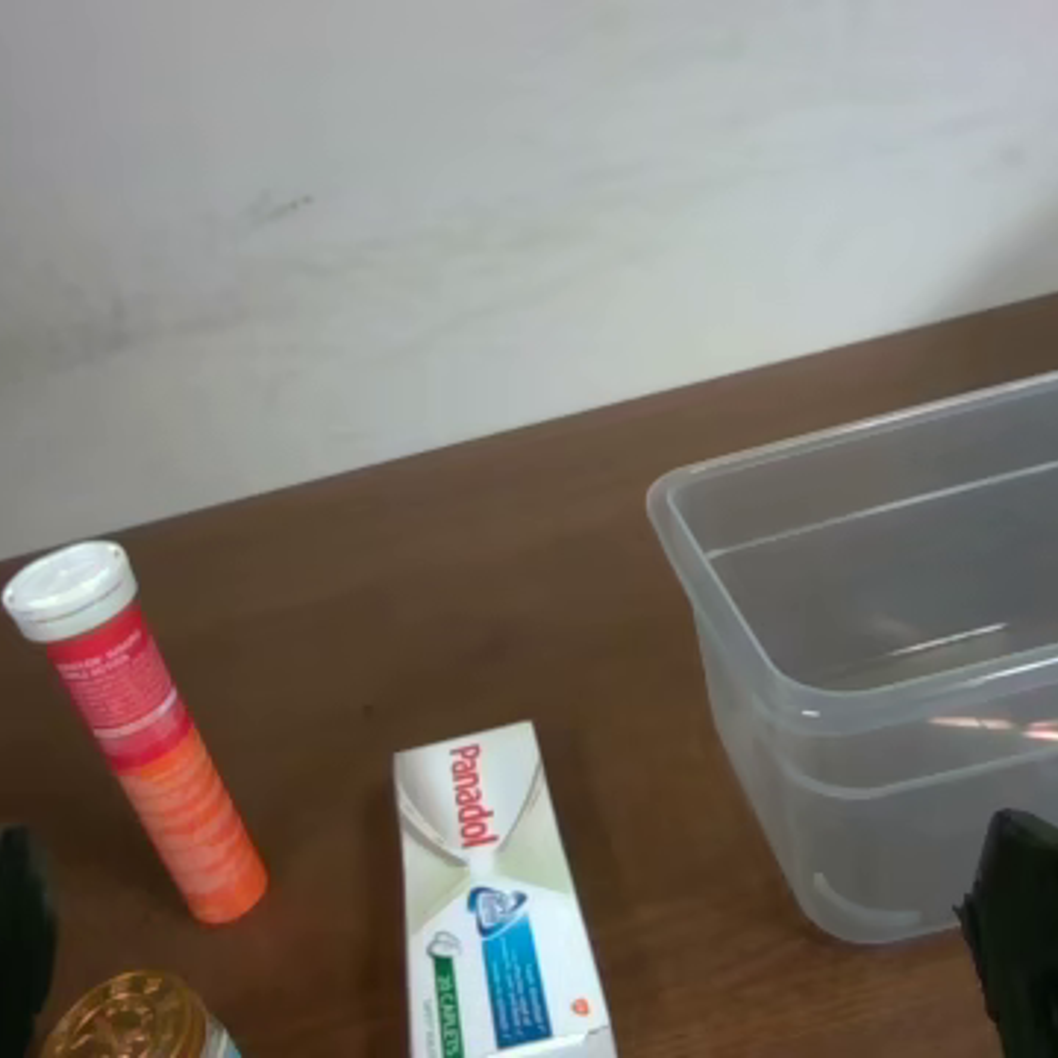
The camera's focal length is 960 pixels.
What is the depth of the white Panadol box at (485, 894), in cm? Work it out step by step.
Actual size ≈ 4.9 cm
Edge pixels: (405, 900), (573, 889)
Size in pixels = √((573 − 405)² + (900 − 889)²) = 168 px
Distance from the camera = focal length × actual size ÷ size in pixels = 960 × 4.9 ÷ 168 = 28.0 cm
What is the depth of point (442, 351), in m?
0.61
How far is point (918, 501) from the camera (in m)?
0.33
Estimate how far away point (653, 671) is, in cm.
38.8
